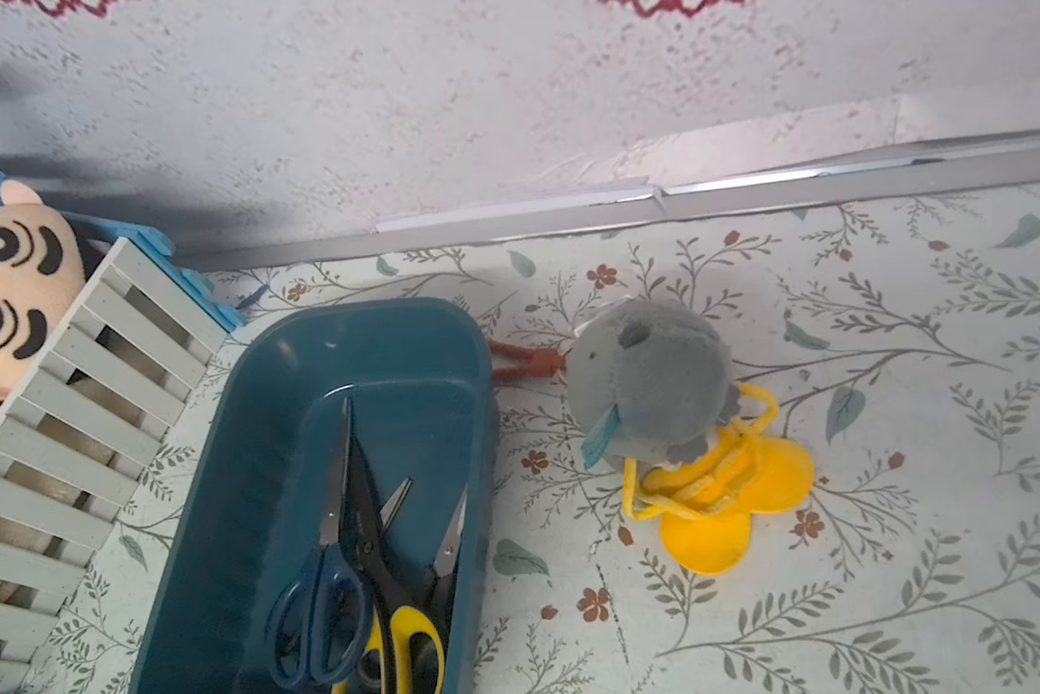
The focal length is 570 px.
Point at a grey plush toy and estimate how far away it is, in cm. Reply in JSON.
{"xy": [652, 388], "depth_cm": 25.6}
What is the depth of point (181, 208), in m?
0.509
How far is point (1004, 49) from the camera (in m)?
0.326
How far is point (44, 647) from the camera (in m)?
0.389
